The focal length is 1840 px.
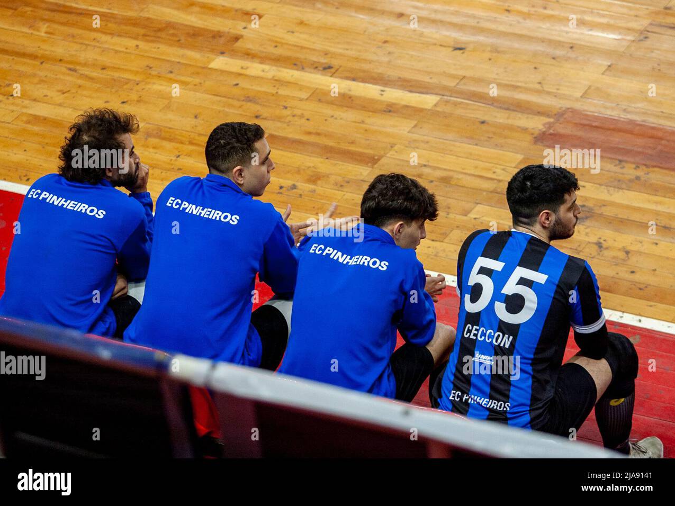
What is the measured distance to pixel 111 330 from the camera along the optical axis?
810 cm

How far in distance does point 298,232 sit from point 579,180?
401cm

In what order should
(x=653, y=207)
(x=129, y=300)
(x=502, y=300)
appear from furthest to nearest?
(x=653, y=207) → (x=129, y=300) → (x=502, y=300)

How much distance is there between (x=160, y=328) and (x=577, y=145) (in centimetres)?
631

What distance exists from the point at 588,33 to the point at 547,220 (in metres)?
8.32

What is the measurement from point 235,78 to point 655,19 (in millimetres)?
3763

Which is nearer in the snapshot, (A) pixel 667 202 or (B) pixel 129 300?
(B) pixel 129 300

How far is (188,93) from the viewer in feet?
47.5

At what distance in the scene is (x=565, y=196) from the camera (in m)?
7.42

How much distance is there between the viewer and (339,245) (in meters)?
7.30

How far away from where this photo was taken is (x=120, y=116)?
28.4 feet

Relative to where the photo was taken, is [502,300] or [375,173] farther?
[375,173]

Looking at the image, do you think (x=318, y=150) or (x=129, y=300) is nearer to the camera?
(x=129, y=300)

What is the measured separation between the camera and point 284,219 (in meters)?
8.91

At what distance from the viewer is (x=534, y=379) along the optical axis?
6.99 meters

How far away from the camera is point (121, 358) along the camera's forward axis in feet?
14.9

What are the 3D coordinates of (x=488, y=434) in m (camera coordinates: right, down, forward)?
(0.32, 0.39, 3.93)

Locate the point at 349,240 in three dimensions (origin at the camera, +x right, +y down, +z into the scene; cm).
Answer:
(5, -5, 731)

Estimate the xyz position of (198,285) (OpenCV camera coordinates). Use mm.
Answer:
(-556, 128, 7327)

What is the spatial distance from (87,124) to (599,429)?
2.66 meters

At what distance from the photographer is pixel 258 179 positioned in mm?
8171

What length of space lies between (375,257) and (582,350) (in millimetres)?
1005

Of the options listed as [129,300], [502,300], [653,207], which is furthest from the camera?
[653,207]
